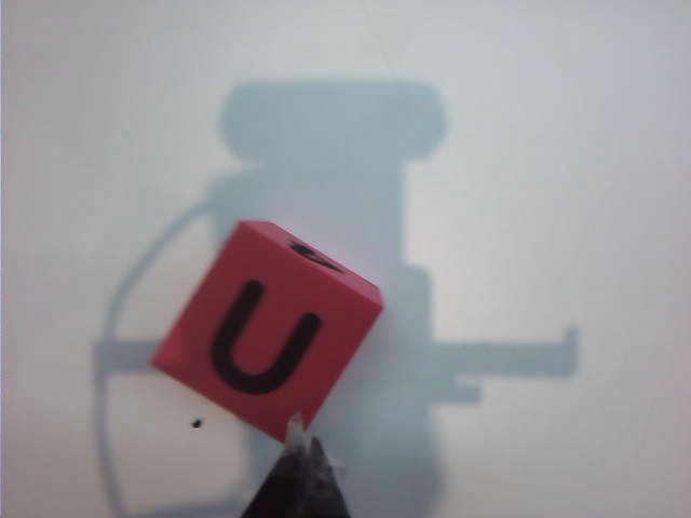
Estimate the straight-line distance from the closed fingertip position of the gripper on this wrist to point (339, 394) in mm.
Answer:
102

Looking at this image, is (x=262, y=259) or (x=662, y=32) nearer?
(x=262, y=259)

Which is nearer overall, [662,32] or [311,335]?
[311,335]

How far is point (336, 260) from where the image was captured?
7.63 inches

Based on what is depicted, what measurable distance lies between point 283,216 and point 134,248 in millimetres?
60

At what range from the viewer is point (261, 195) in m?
0.194

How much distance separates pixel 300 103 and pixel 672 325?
0.169 m

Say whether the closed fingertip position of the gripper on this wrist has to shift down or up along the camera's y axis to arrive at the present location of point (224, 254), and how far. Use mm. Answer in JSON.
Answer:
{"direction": "up", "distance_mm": 38}

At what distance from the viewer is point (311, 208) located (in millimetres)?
193

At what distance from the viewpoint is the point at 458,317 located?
0.194 m

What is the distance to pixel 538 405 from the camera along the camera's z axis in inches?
7.65

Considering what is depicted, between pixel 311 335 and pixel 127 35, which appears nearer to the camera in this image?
pixel 311 335

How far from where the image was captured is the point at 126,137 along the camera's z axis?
19.4 centimetres

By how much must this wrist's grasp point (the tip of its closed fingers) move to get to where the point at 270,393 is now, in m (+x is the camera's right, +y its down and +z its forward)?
(-0.015, 0.003, 0.049)

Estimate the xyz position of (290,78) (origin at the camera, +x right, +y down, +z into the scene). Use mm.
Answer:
(-24, -70, 193)

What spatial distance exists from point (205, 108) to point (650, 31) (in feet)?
0.574

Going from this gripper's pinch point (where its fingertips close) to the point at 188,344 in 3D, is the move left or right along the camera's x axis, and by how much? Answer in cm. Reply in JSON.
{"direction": "left", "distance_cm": 3.9}

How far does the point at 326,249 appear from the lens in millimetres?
194

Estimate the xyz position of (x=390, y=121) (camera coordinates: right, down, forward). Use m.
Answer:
(0.015, -0.053, 0.192)

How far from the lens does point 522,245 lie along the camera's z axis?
0.630 feet

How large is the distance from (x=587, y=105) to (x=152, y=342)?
19.4cm

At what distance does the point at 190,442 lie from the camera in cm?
19.7

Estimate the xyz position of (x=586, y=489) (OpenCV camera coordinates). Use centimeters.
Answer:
(9.3, 9.2, 19.6)

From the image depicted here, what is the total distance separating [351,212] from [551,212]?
0.255 feet

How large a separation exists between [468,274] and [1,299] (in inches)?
7.31
